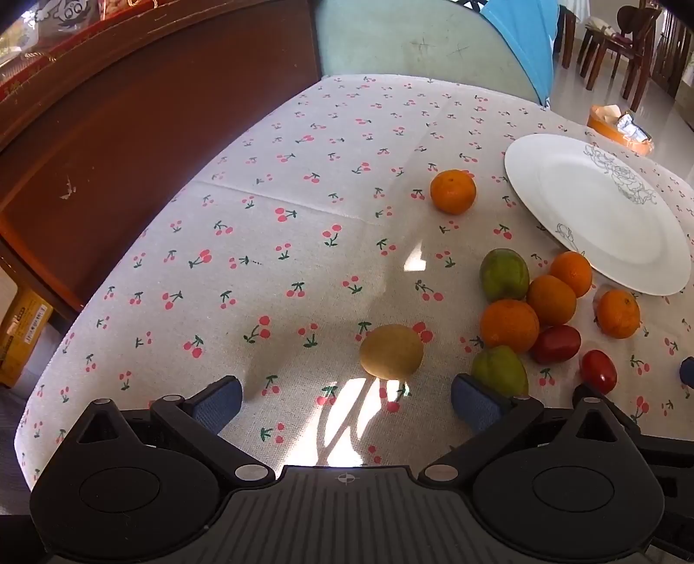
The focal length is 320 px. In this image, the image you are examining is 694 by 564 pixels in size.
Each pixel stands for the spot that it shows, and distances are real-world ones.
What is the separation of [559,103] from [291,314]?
1.71 metres

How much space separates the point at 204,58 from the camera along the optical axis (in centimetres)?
21.8

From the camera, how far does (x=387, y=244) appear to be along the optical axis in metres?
0.20

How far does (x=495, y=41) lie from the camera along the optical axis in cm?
26.6

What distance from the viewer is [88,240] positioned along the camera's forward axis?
0.652 ft

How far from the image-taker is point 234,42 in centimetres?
23.6

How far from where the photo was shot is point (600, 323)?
15.5cm

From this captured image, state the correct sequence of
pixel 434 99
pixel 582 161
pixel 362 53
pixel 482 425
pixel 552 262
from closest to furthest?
pixel 482 425
pixel 552 262
pixel 582 161
pixel 434 99
pixel 362 53

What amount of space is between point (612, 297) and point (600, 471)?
0.15 metres

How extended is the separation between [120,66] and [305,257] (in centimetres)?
21.7

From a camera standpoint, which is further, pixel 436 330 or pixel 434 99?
pixel 434 99

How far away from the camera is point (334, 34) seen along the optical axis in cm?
34.2

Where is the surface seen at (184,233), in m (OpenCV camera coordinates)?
(-0.126, -0.052, 0.224)

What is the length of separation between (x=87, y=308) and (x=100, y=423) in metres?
0.18

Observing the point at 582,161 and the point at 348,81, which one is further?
the point at 348,81

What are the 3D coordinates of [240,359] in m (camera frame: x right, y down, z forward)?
(-0.059, 0.032, 0.169)

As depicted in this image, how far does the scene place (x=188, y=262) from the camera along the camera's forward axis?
209mm

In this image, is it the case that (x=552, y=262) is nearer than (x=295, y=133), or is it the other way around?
(x=552, y=262)

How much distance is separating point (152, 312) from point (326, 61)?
0.42 meters

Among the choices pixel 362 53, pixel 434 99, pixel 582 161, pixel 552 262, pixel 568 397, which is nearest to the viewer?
pixel 568 397

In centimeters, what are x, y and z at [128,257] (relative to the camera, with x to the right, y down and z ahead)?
(-17.5, -3.4, 21.4)

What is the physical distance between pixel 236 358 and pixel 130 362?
0.08 m

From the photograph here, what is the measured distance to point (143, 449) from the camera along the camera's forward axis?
6.0 cm
